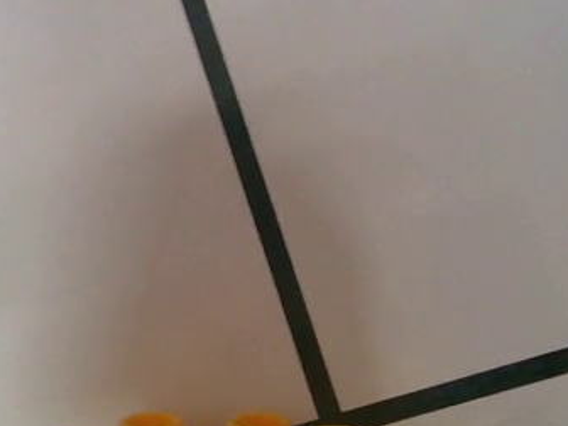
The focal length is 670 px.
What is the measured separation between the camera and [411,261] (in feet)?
0.368

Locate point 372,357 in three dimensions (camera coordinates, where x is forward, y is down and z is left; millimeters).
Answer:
(112, 24, -14)

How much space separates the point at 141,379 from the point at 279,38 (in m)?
0.062

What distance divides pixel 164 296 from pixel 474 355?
0.051 metres

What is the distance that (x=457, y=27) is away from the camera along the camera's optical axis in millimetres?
112

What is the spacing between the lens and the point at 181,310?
4.39 inches

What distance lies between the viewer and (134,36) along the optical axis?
0.365ft

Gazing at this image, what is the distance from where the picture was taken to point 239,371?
0.366 feet

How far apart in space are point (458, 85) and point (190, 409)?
0.069m

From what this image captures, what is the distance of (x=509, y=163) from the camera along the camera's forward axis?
0.113 m

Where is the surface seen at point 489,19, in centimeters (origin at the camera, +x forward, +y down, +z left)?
(11.3, -3.1, -3.2)

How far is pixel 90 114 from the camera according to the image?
111 millimetres

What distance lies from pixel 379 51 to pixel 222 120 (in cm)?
2.8

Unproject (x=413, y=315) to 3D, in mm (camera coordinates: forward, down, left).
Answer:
(112, 17, -21)

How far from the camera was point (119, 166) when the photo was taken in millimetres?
111

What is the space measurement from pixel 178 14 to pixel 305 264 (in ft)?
0.154

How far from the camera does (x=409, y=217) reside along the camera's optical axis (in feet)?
0.368

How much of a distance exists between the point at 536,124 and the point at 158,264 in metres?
0.065
